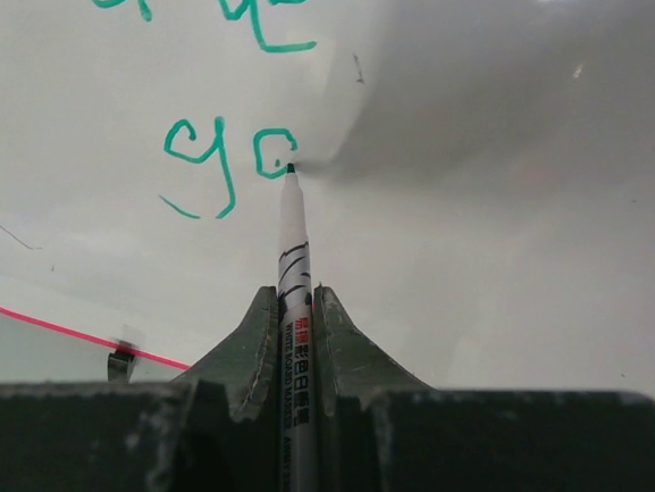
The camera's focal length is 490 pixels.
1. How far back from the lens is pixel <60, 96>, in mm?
174 millimeters.
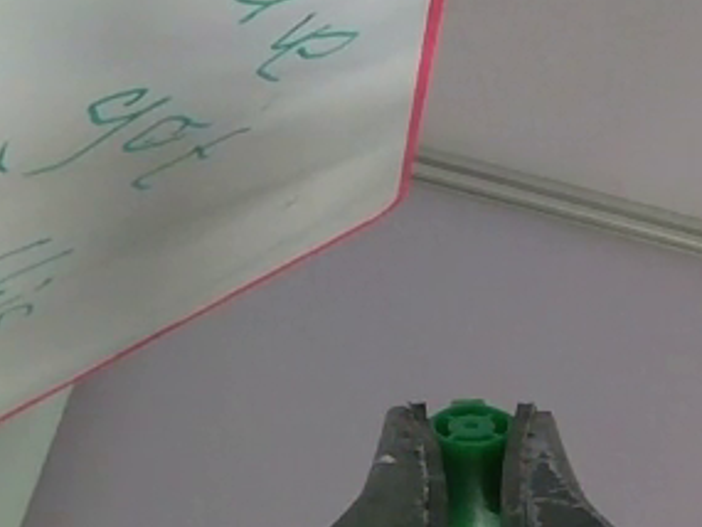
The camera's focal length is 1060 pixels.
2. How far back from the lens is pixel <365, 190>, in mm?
553 millimeters.
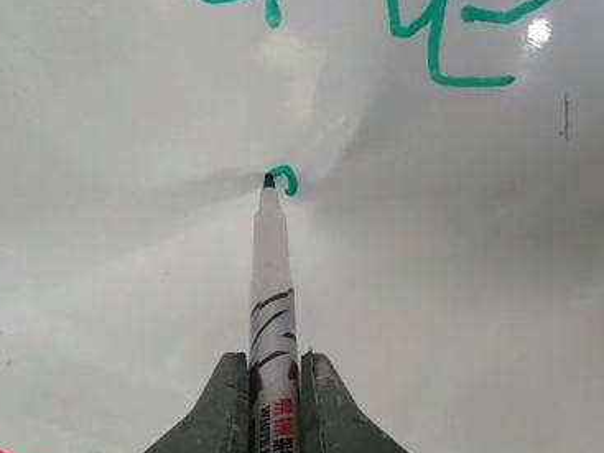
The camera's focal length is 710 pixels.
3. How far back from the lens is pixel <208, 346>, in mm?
227 millimeters.
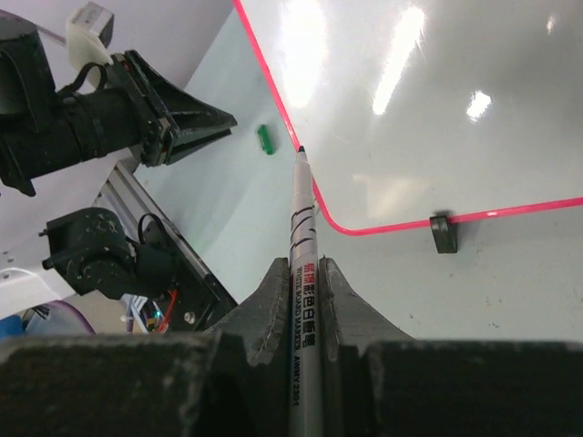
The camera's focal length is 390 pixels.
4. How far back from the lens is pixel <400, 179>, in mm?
301 millimeters.
